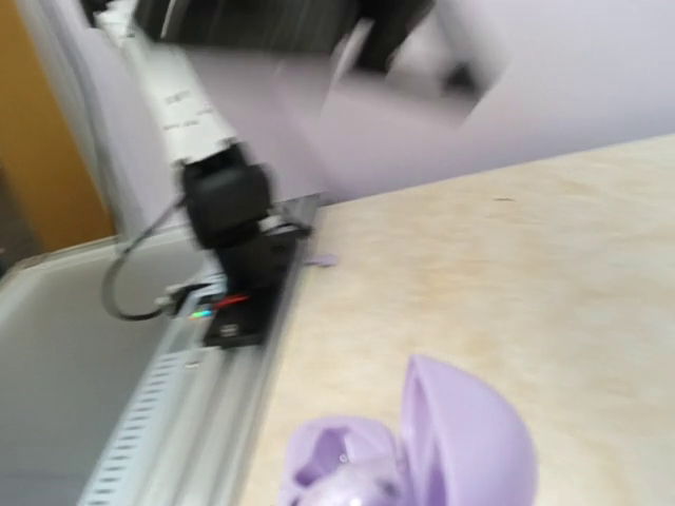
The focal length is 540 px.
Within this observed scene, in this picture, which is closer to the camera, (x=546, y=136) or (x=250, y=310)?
(x=250, y=310)

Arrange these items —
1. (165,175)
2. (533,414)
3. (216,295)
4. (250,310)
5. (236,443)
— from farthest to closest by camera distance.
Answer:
1. (165,175)
2. (216,295)
3. (250,310)
4. (236,443)
5. (533,414)

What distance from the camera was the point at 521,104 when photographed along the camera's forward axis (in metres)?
0.65

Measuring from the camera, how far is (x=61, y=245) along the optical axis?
154.5cm

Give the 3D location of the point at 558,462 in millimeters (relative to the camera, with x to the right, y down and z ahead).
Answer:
(134, 124, 292)

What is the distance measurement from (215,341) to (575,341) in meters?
0.31

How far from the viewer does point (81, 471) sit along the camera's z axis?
396 mm

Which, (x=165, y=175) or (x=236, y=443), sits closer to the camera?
(x=236, y=443)

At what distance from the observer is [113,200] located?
29.59 inches

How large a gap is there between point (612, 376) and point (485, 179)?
1.159 feet

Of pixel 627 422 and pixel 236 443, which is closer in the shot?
pixel 627 422

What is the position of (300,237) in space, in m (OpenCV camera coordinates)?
(-0.038, -0.019, 0.636)

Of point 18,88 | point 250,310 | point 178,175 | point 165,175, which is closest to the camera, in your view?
point 178,175

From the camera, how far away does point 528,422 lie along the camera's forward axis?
0.33 metres

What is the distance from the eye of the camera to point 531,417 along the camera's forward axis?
1.074 feet

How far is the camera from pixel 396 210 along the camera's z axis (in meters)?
0.64

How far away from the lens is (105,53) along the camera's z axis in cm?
67.0

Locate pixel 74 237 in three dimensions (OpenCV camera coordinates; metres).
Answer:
(-0.773, -0.047, 1.520)

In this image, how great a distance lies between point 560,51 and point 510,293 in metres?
0.36

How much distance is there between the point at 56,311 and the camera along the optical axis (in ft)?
2.21

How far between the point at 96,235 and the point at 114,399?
1161 millimetres

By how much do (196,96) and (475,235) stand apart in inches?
12.00

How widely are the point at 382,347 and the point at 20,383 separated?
0.41m
